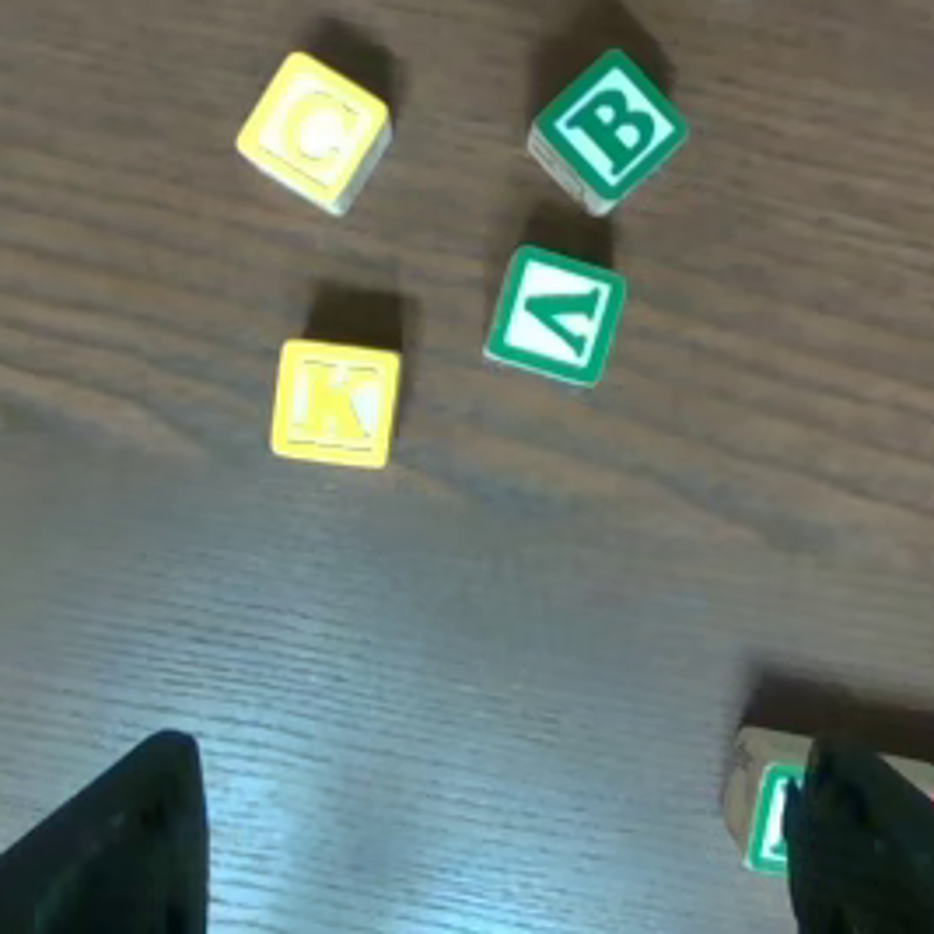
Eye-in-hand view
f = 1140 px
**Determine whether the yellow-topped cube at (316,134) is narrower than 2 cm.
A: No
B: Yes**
A

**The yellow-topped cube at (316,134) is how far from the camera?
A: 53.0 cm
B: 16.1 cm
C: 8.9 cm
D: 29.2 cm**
D

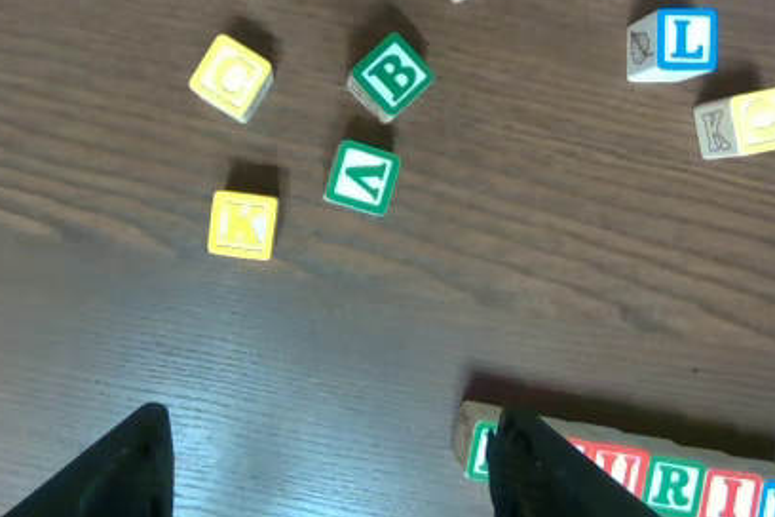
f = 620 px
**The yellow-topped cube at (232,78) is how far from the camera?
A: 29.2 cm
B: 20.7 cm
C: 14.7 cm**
A

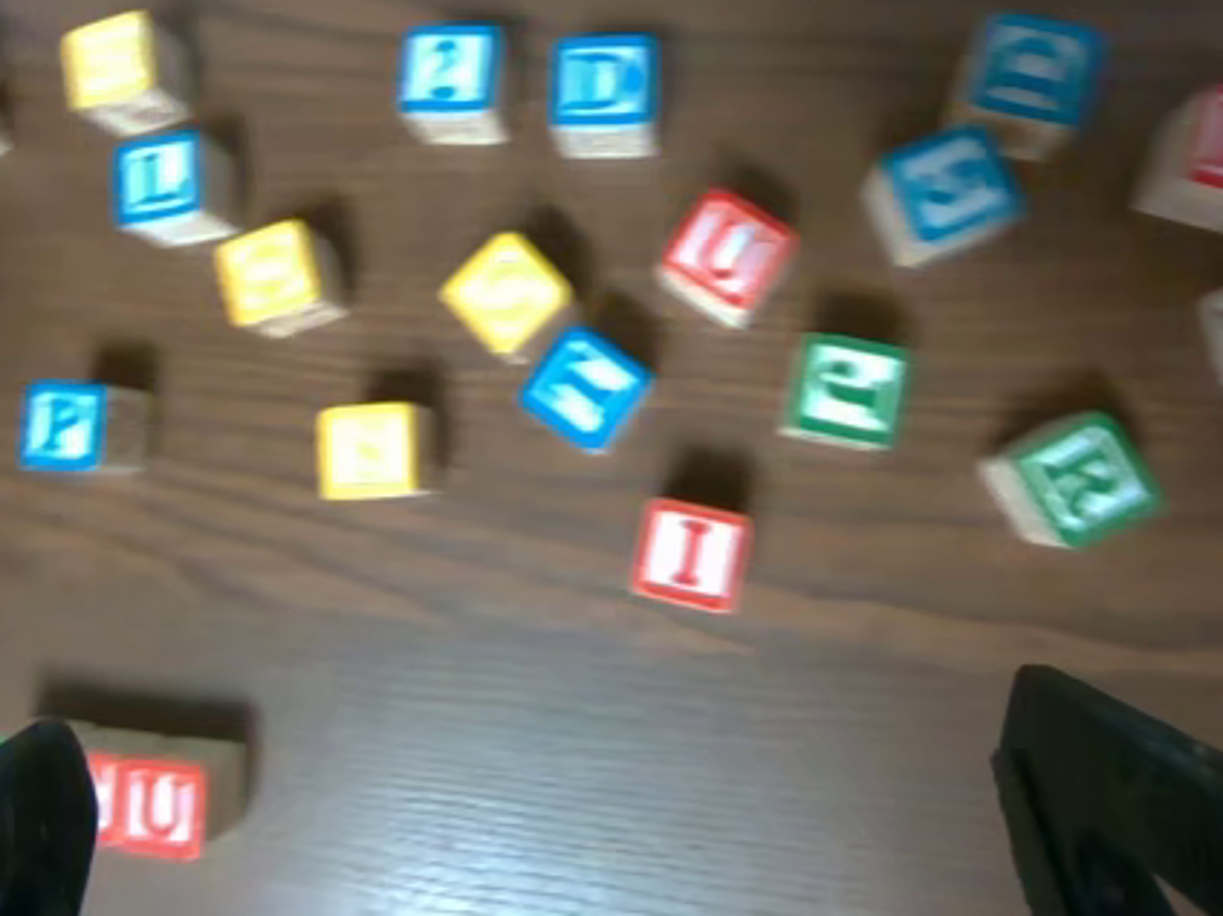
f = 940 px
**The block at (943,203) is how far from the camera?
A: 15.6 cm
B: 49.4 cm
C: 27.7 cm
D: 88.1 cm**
C

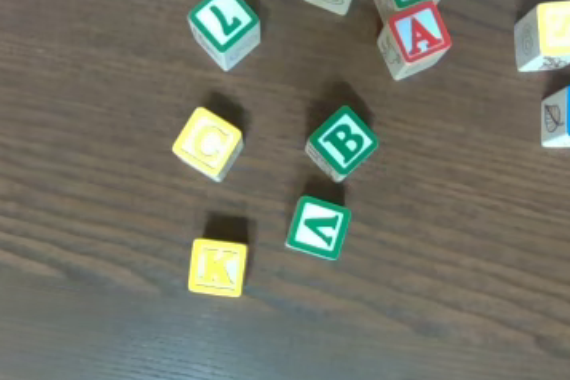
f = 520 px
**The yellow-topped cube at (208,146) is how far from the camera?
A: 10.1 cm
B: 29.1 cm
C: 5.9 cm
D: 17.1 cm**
B

